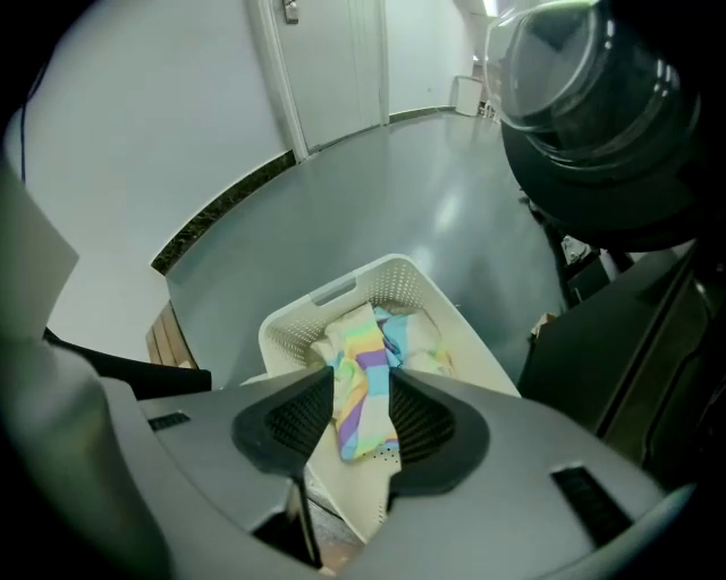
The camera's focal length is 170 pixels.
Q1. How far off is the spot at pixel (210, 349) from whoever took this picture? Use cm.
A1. Approximately 38.5 cm

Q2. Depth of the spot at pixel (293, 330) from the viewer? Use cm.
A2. Approximately 26.6 cm

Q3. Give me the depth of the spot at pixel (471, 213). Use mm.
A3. Approximately 545 mm

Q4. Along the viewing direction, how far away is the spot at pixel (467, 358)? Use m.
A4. Approximately 0.228 m

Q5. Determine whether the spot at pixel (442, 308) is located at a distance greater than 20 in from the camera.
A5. No

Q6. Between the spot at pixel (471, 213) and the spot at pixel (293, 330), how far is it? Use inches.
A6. Approximately 26.8 in

